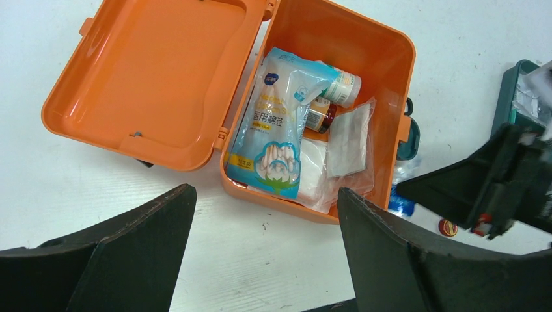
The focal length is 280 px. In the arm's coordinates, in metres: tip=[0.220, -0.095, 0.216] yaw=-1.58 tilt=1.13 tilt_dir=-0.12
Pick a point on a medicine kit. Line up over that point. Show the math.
Medicine kit: at (364, 39)
Going straight down, the gripper lands at: (233, 210)
Gap right in the image ~ 0.132 m
Gap up in the image ~ 0.189 m
Image right, in the arm's axes = (cos(yaw), sin(yaw)) = (cos(-1.58), sin(-1.58)) = (-0.009, -1.000)
Image up, in the arm's axes = (-sin(yaw), cos(yaw)) = (1.000, -0.009)
Move = gap right * image right + gap up * image up = 0.132 * (-0.009, -1.000) + 0.189 * (1.000, -0.009) = (0.188, -0.134) m
Target = tip + move = (0.220, -0.095) + (0.188, -0.134) = (0.408, -0.229) m
Distance to move = sqrt(0.188**2 + (-0.134)**2) = 0.231 m
Lined up before the move (within 0.02 m)? 0.231 >= 0.02, so no
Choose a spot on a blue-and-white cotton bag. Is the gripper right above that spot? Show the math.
Blue-and-white cotton bag: at (276, 123)
Going straight down, the gripper lands at: (233, 210)
Gap right in the image ~ 0.041 m
Gap up in the image ~ 0.096 m
Image right, in the arm's axes = (cos(yaw), sin(yaw)) = (cos(-1.58), sin(-1.58)) = (-0.009, -1.000)
Image up, in the arm's axes = (-sin(yaw), cos(yaw)) = (1.000, -0.009)
Move = gap right * image right + gap up * image up = 0.041 * (-0.009, -1.000) + 0.096 * (1.000, -0.009) = (0.096, -0.042) m
Target = tip + move = (0.220, -0.095) + (0.096, -0.042) = (0.316, -0.137) m
Distance to move = sqrt(0.096**2 + (-0.042)**2) = 0.105 m
Lined up (within 0.02 m)? 0.105 >= 0.02, so no
